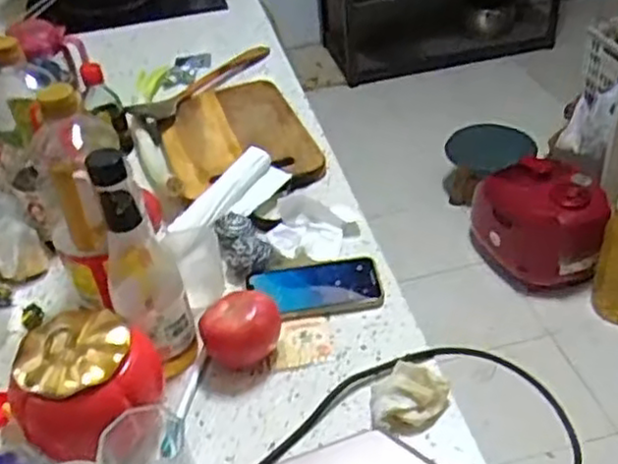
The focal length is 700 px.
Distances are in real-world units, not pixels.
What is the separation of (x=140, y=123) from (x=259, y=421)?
0.590m

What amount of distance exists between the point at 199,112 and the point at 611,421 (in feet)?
3.851

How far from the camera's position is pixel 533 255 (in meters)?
1.857

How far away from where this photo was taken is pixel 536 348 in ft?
5.687

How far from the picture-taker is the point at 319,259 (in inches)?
32.42

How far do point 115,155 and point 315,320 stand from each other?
28.2cm

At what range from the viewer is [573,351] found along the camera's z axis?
5.663 ft

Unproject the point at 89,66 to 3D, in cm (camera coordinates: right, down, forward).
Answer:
(-30.7, -23.2, 98.2)

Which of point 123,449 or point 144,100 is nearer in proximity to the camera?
point 123,449

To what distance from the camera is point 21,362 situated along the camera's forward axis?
1.939 ft

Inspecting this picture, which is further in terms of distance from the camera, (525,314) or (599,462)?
(525,314)

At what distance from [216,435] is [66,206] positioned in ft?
0.847

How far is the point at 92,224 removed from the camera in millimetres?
679

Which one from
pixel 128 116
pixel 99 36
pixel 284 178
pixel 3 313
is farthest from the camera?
pixel 99 36

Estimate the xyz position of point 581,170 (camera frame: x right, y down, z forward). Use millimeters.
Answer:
(738, -166, 1878)

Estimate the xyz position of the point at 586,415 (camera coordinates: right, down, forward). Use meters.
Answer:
(0.638, 0.422, 1.595)

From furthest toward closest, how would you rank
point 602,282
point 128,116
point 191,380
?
point 602,282
point 128,116
point 191,380

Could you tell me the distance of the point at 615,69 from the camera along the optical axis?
8.367 feet

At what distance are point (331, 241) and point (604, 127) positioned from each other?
149.3 centimetres

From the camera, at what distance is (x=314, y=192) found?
913 mm

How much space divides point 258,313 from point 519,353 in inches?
48.22

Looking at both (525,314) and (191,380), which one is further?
(525,314)

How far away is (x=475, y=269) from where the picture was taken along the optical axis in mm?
1931
